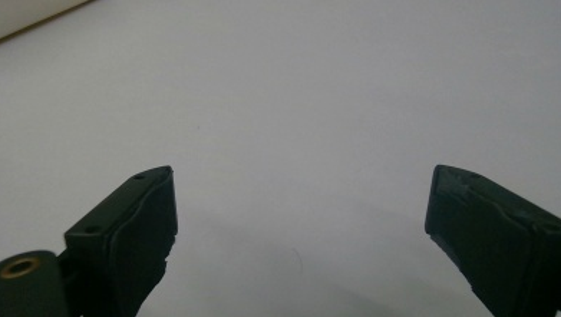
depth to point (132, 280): 6.9 cm.
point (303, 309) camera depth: 12.1 cm.
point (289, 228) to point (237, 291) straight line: 3.6 cm.
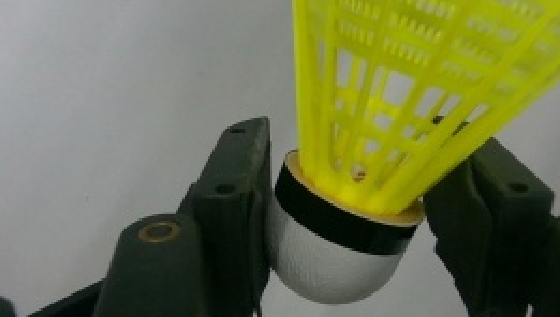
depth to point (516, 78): 6.1 cm.
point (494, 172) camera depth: 8.3 cm.
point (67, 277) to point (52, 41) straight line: 8.4 cm.
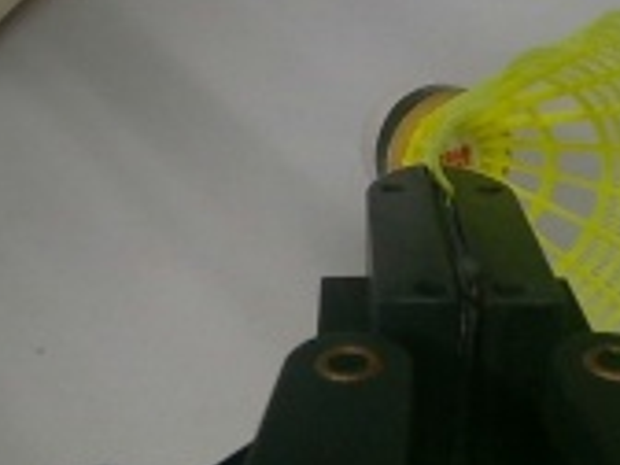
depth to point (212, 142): 23.8 cm.
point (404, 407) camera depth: 6.6 cm.
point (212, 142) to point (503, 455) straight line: 17.2 cm.
